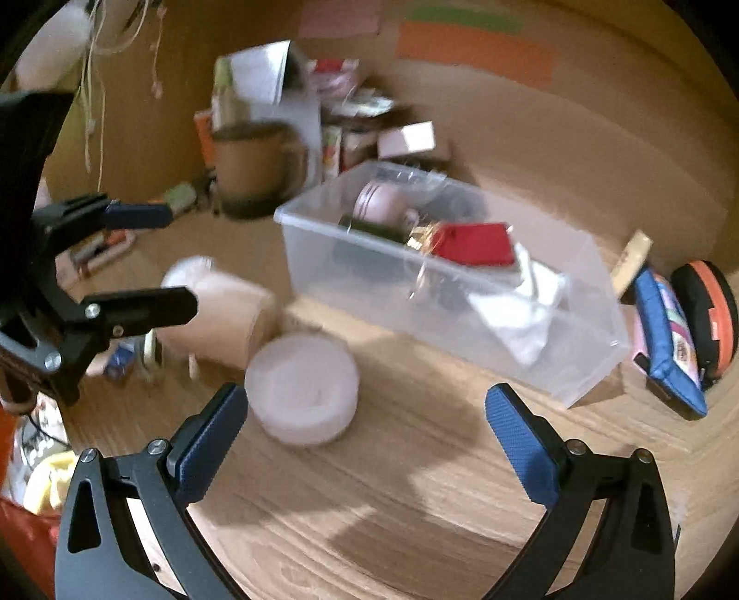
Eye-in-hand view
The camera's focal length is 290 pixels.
distance from camera to the spot at pixel <164, 163>: 30.6 cm
the spot at pixel <461, 251> vs the spot at pixel <507, 209> farther: the spot at pixel <507, 209>
the spot at pixel <482, 267> vs the spot at pixel <258, 360> nearer: the spot at pixel <258, 360>
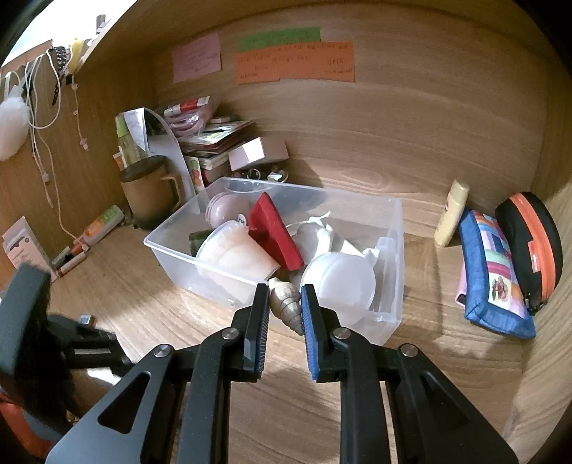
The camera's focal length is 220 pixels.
distance from camera to the spot at pixel <207, 353>: 6.7 cm
the spot at pixel <190, 115> vs the spot at pixel <228, 248> farther: the spot at pixel <190, 115>
the spot at pixel <213, 240> vs the spot at pixel <154, 287> nearer: the spot at pixel <213, 240>
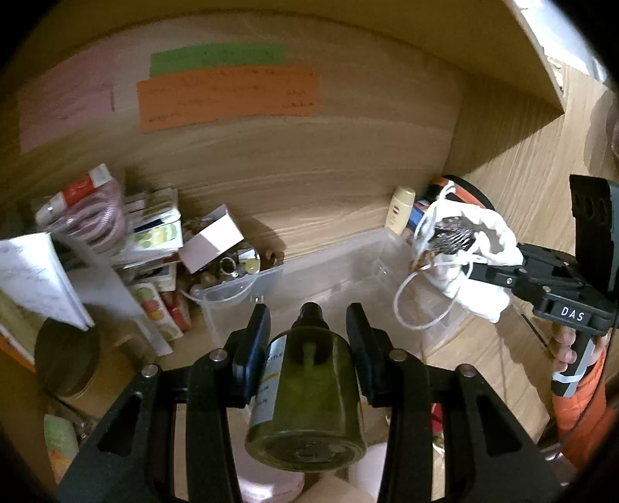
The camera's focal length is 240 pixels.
distance from camera to the spot at pixel <144, 297>: 18.1 cm
the spot at pixel <315, 224> vs the spot at pixel <192, 198> farther: the spot at pixel <315, 224>
the spot at pixel <280, 184> vs the spot at pixel <276, 390> nearer: the spot at pixel <276, 390>
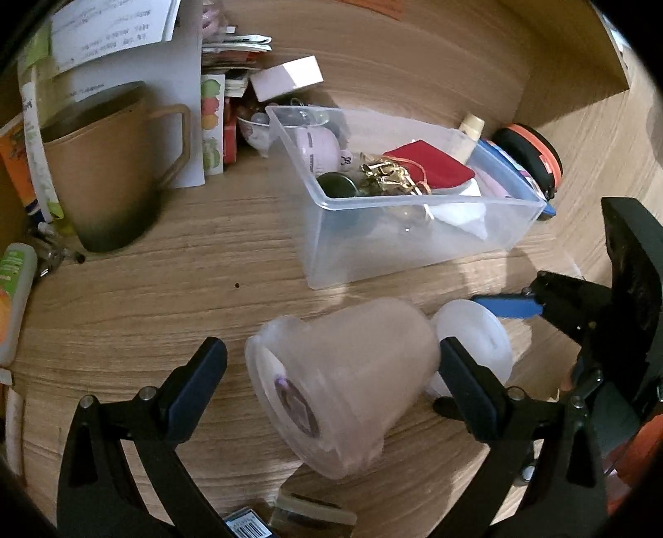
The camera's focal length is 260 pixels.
distance from camera to the spot at pixel <182, 356>: 12.1 cm
the spot at pixel <524, 179> vs the spot at pixel <338, 162> farther: the spot at pixel <524, 179>
the spot at pixel <385, 80> vs the spot at pixel <124, 232> nearer: the spot at pixel <124, 232>
